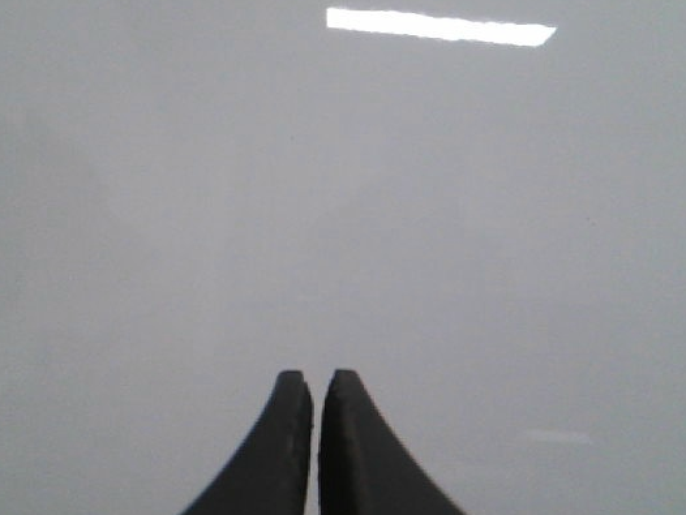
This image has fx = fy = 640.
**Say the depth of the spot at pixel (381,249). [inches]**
12.4 in

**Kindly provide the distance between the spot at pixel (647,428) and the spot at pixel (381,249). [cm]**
15.4 cm

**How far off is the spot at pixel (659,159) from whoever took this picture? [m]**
0.336 m

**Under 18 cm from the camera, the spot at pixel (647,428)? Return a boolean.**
false

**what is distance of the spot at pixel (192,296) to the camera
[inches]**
11.9 in

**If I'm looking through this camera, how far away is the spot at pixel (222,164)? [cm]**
31.0 cm

